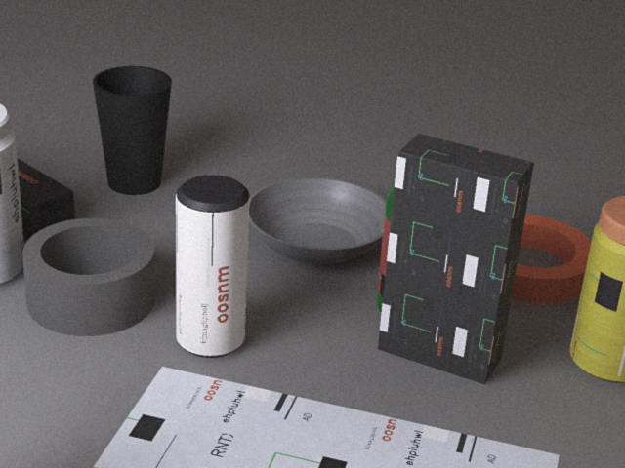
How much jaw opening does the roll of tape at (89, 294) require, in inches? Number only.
3.9
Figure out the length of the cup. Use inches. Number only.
4.8
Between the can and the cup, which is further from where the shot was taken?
cup
